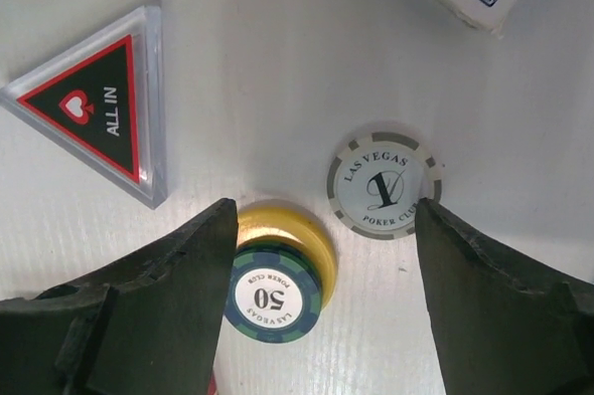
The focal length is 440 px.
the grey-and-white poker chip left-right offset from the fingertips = right 2.1cm
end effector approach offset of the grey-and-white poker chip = 1.2cm
